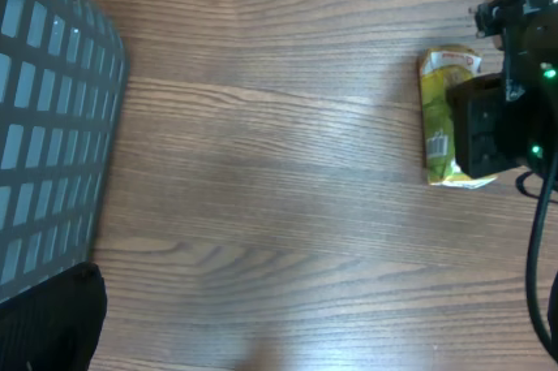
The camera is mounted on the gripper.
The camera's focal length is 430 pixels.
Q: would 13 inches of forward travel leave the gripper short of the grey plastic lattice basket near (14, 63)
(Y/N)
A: N
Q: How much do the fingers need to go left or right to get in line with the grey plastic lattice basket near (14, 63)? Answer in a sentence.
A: The sideways correction needed to align the end effector with the grey plastic lattice basket near (14, 63) is 6.6 inches left.
